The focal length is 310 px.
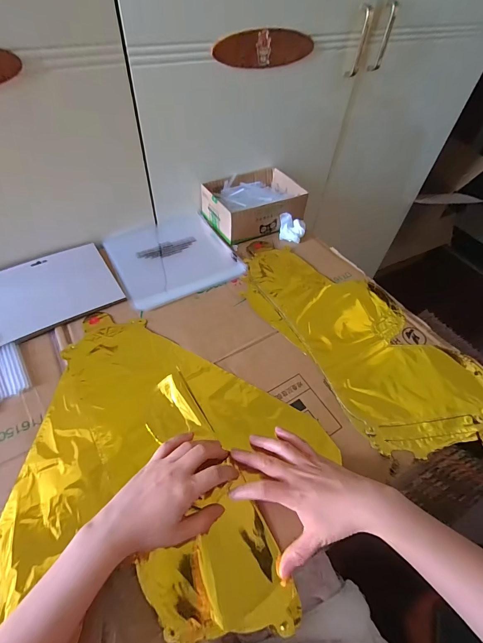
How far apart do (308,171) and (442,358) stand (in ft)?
1.75

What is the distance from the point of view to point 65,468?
0.35 metres

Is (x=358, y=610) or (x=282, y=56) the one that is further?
(x=282, y=56)

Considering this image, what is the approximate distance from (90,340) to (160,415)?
164 millimetres

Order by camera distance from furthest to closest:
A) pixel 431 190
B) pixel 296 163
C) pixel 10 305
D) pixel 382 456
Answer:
pixel 431 190 > pixel 296 163 > pixel 10 305 > pixel 382 456

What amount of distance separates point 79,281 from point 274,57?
0.52 m

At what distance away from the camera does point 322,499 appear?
31.4cm

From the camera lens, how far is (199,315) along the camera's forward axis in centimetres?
50.5

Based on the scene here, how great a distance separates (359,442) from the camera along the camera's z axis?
39.7 centimetres

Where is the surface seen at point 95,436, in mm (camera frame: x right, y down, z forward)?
(-175, 138, 376)

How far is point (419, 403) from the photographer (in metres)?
0.43

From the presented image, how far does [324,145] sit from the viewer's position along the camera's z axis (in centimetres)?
74.1

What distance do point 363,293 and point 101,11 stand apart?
676 millimetres

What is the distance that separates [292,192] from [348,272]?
222 millimetres

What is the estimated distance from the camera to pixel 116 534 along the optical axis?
0.907ft

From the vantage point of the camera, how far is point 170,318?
499 millimetres

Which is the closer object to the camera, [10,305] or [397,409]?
[397,409]

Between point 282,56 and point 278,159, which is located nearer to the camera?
point 282,56

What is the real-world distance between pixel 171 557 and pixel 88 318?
0.34 metres

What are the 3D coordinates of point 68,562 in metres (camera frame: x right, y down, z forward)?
(-0.147, 0.205, 0.266)

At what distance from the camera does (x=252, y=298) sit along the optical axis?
1.737ft

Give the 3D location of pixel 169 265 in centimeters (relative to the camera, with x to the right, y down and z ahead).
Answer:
(-13.2, -10.2, 57.6)

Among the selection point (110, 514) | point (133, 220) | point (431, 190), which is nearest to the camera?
point (110, 514)
